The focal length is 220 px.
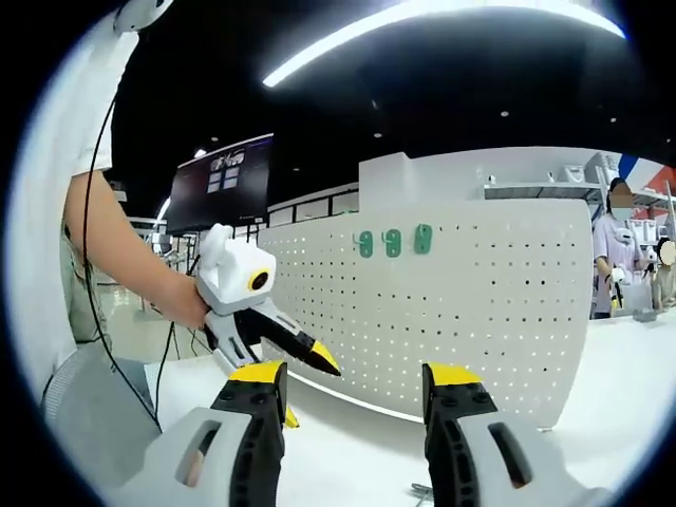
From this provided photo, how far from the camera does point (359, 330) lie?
1.267ft

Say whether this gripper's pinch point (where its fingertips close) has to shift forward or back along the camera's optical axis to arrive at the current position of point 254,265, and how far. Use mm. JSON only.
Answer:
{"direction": "forward", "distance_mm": 68}

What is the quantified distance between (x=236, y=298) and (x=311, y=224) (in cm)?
28.8

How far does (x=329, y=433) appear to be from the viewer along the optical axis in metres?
0.288

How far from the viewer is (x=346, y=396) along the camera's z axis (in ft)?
1.307

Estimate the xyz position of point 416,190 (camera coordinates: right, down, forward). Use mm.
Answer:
(888, -928, 2824)

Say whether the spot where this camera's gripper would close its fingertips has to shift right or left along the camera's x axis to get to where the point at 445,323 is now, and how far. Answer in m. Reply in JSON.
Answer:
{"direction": "right", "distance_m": 0.128}

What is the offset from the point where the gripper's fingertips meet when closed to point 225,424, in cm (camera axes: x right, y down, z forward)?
(-4.9, -0.6, -8.2)

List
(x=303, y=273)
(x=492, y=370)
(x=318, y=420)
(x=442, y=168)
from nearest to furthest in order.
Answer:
(x=492, y=370)
(x=318, y=420)
(x=303, y=273)
(x=442, y=168)

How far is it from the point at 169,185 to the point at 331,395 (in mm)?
4826

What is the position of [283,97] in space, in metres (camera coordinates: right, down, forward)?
(-0.738, -1.783, 1.907)

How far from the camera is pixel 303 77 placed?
64.88 inches

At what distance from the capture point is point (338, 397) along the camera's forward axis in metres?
0.407

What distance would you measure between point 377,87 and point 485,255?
7.627 feet

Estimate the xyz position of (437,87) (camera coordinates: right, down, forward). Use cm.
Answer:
(88.2, -174.9, 163.6)

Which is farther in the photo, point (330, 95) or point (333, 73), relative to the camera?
point (330, 95)

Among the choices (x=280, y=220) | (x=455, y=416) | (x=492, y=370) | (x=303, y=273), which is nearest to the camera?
(x=455, y=416)

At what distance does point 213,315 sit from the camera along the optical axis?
0.609ft

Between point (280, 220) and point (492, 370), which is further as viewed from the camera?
point (280, 220)

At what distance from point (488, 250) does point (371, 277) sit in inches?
7.63

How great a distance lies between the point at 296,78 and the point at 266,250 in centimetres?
213.7

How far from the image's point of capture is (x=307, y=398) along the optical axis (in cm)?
39.5

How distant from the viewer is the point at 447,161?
2.582 m

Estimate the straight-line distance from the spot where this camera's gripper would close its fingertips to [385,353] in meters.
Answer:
0.256

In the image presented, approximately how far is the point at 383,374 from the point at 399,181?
2830 millimetres

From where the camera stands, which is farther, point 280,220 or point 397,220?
point 280,220

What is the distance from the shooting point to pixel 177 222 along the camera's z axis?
771 mm
